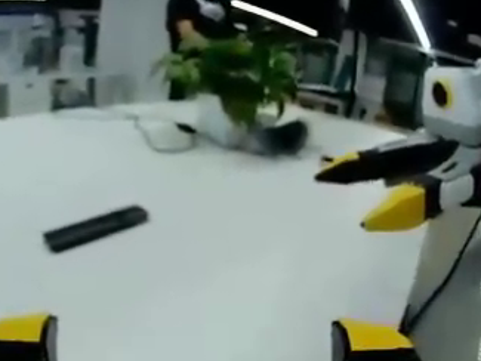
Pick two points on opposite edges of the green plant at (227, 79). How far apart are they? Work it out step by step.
Physical size ≈ 21.9 cm
Edge pixels: (221, 40), (234, 122)
Size in pixels = √((234 − 221)² + (122 − 40)²) = 83 px
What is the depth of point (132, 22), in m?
3.028
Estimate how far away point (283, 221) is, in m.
0.471
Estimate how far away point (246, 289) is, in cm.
32.2
